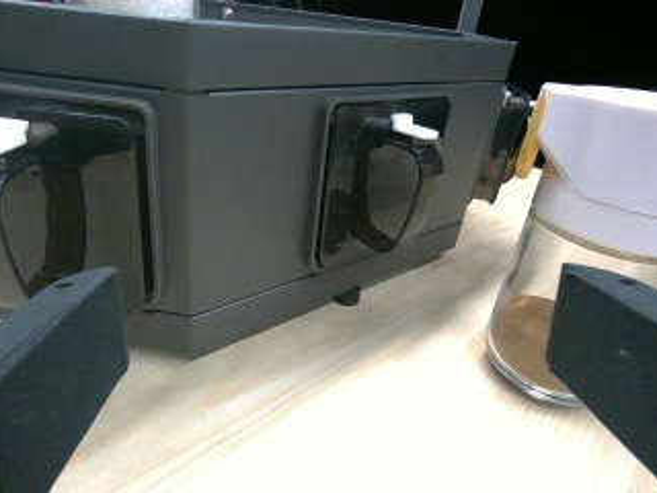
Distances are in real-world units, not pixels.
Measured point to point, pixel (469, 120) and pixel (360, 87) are 9cm apart.
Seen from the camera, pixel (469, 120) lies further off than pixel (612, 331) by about 16cm.
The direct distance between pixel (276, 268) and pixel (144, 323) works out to 6cm.
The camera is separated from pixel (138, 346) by 18cm.
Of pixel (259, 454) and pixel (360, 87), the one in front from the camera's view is pixel (259, 454).
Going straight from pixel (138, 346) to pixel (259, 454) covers 7cm.
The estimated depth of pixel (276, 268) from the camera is 19cm.
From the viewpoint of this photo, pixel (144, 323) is 17cm away.
